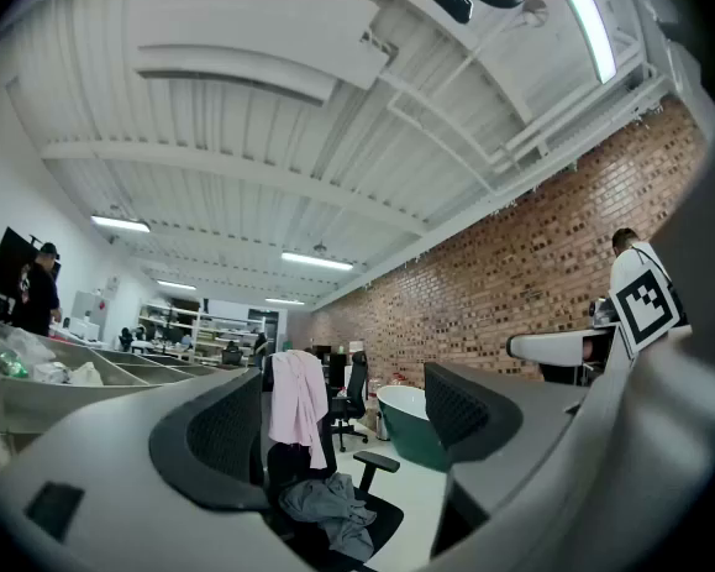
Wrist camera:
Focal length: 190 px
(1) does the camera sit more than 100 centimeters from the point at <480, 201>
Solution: yes
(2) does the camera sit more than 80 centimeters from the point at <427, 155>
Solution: yes
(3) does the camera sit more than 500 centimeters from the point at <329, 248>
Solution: no
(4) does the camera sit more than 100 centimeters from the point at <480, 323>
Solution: yes
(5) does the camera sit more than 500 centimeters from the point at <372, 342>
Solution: no
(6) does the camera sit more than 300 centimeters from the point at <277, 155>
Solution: no
